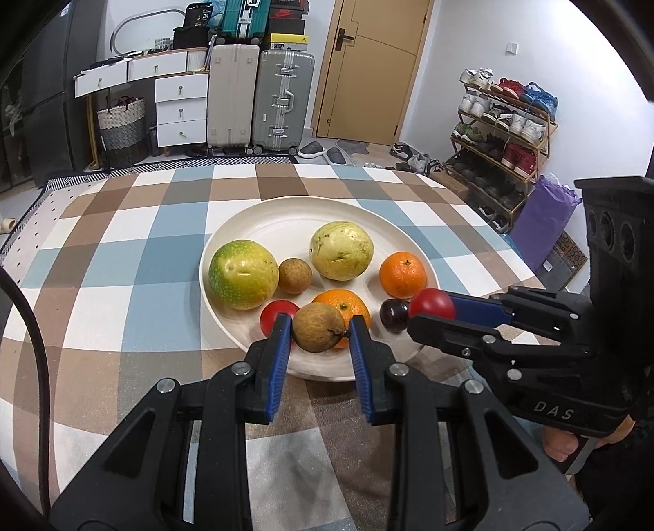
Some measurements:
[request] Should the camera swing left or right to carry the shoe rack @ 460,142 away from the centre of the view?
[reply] Left
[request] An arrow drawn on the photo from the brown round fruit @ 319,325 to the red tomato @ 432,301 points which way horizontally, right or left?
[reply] Right
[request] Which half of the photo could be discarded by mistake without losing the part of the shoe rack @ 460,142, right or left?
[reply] Left
